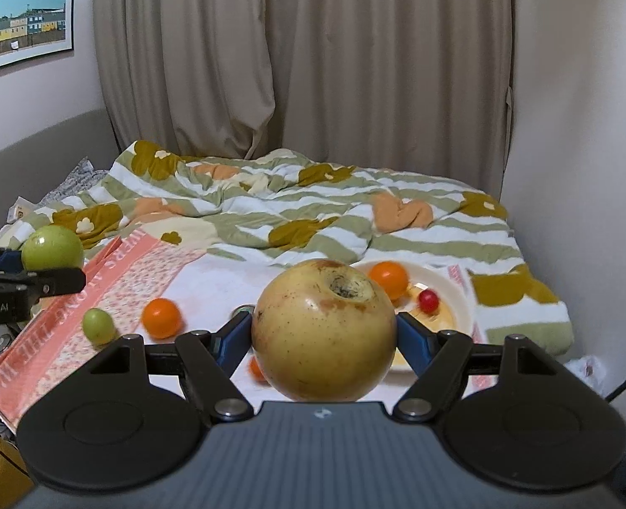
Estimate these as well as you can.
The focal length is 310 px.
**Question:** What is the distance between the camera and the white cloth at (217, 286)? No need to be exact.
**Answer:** 47 centimetres

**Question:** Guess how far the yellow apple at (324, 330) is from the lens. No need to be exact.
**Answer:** 11 centimetres

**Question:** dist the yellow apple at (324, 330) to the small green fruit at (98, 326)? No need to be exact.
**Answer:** 38 centimetres

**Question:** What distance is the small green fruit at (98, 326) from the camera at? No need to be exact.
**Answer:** 34 centimetres

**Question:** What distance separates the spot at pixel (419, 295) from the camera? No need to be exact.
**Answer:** 41 centimetres

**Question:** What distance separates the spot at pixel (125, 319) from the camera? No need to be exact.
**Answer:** 40 centimetres

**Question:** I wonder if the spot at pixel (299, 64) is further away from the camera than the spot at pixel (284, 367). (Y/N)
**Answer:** Y

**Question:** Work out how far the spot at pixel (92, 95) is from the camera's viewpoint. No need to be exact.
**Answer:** 128 centimetres

